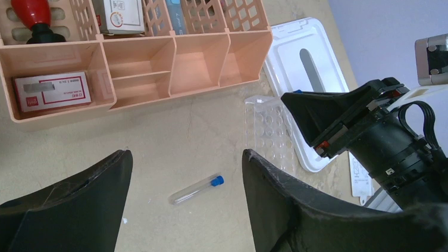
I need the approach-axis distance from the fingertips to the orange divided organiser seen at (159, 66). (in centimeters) ~18.2 centimeters.
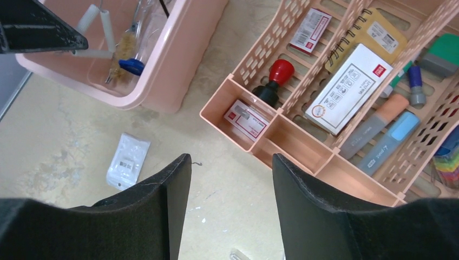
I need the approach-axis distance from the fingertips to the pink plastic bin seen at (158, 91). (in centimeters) ~15.2 centimeters.
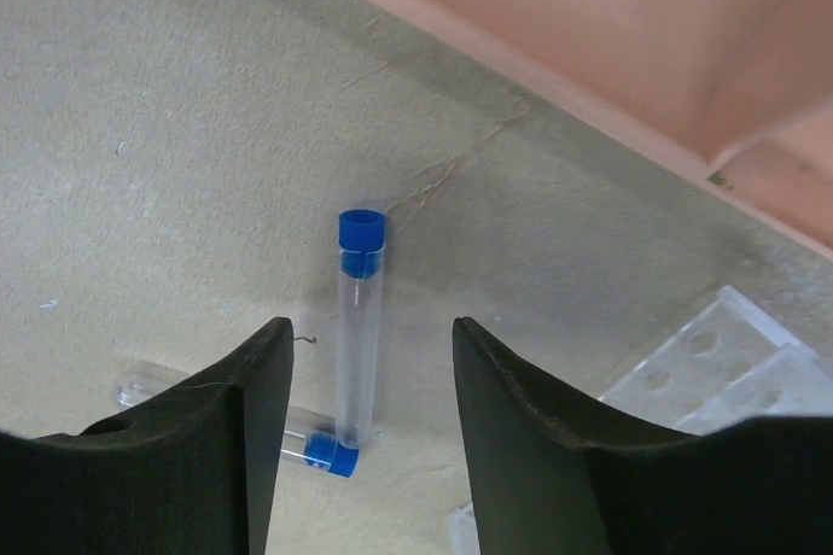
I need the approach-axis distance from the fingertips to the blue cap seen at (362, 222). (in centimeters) ~2.1 centimeters.
